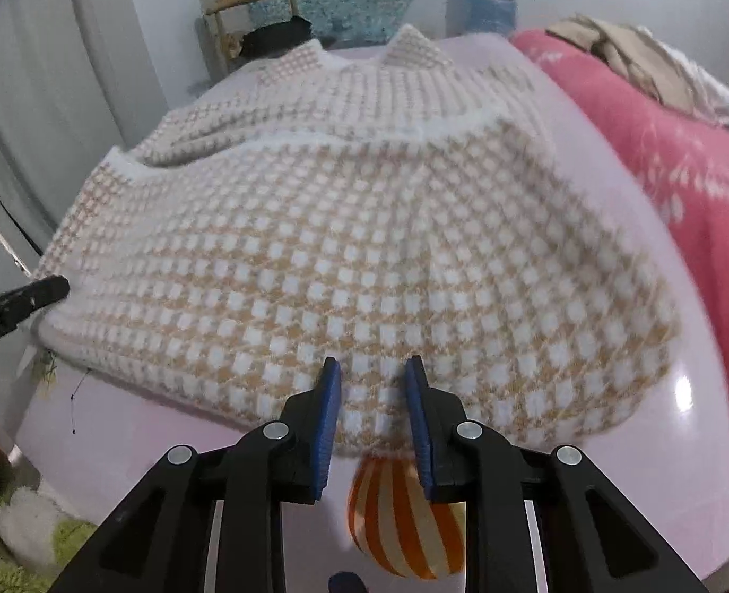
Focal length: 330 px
depth at the spot at [529, 277] ... 4.5 inches
the spot at [149, 109] observed depth ... 46.9 inches
depth excess of the spot at [443, 204] over the spot at [223, 310] ... 1.0 inches
measured depth of the spot at [312, 142] ... 7.2 inches
depth at the spot at [165, 433] ... 4.1 inches
lens-to-spot at [463, 252] distance ... 5.1 inches
distance from the spot at [529, 277] to the spot at [149, 109] ... 72.2 inches
true distance the spot at [165, 433] to the spot at [312, 142] ... 6.8 inches
